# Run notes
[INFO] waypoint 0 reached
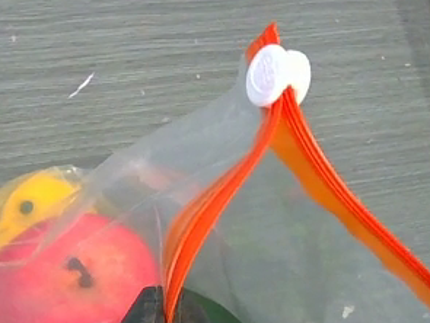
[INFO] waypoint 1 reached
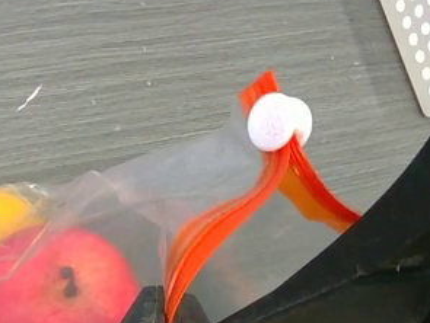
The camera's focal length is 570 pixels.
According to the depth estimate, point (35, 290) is 8.4 inches from the camera.
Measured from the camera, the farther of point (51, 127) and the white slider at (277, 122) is point (51, 127).
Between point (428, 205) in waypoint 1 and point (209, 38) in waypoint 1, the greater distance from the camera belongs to point (209, 38) in waypoint 1.
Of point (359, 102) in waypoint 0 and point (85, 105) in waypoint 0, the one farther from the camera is point (359, 102) in waypoint 0.
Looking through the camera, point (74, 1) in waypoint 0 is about 16.3 inches away.
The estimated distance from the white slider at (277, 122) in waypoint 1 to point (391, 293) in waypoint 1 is 2.4 inches.
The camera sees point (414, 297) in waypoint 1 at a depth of 6.8 inches.
